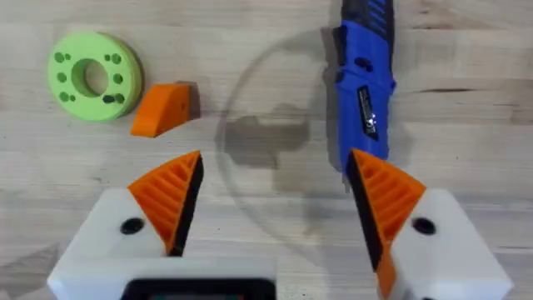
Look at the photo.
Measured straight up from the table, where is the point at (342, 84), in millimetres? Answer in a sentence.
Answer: It's 35 millimetres up.
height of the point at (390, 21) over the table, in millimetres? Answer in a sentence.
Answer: It's 32 millimetres up.
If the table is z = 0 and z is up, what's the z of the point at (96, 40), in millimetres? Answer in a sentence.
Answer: Its height is 20 millimetres.
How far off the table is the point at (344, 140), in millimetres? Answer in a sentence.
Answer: Its height is 35 millimetres.
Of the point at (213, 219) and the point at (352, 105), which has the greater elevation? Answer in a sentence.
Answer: It's the point at (352, 105).
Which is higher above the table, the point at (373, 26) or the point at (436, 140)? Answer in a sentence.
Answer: The point at (373, 26) is higher.
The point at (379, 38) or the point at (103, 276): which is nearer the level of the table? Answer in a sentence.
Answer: It's the point at (379, 38).
